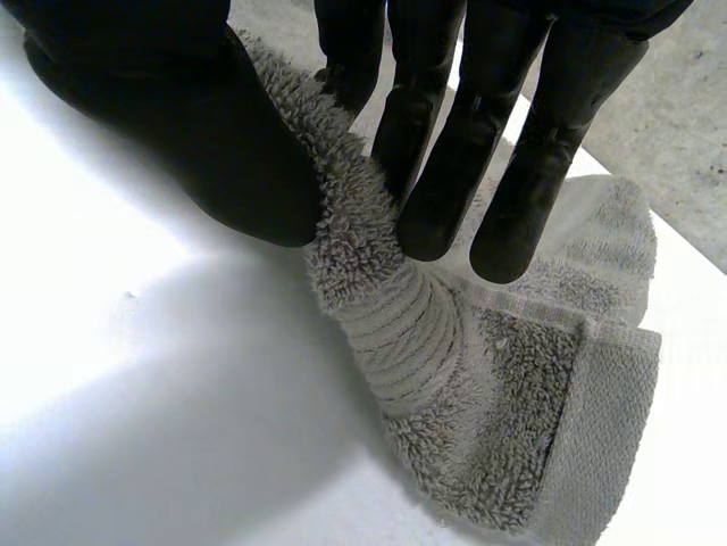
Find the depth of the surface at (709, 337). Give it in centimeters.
40.1
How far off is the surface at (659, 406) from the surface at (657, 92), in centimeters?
41.2
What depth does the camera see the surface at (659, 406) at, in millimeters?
318
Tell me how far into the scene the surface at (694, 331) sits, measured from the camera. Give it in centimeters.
39.7
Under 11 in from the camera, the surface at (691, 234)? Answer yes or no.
No
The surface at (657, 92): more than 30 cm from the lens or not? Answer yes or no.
Yes
